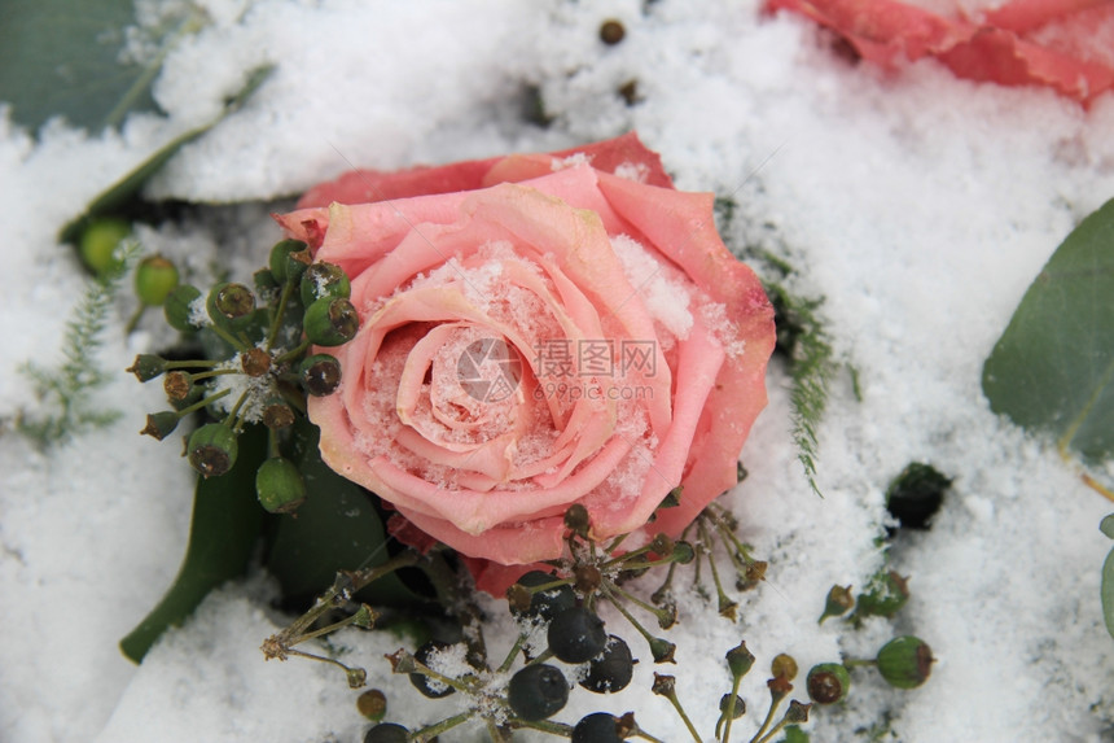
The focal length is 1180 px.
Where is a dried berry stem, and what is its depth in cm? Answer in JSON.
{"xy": [329, 603], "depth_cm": 17.8}
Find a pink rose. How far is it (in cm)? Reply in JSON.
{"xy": [538, 348], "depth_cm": 16.2}
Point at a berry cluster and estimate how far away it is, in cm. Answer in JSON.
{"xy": [250, 362], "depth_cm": 17.0}
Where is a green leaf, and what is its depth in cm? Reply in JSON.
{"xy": [211, 543], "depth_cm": 20.2}
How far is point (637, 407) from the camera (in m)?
0.168
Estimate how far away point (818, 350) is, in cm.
20.9
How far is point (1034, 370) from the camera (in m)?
0.207
